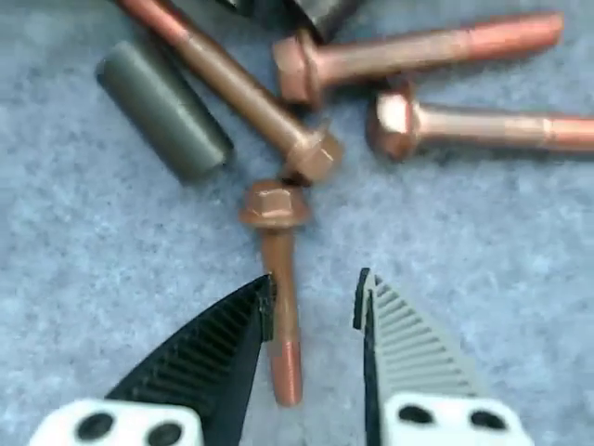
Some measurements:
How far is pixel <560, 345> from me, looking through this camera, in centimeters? It's roughly 14.6 cm from the lens.
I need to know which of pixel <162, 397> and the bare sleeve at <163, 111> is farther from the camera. The bare sleeve at <163, 111> is more distant.
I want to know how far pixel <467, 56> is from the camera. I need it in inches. Depth: 4.6 in.
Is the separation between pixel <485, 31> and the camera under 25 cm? Yes
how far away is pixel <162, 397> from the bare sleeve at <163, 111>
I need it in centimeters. Around 7.3 cm, point to point.
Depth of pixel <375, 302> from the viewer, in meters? It's 0.113 m away.
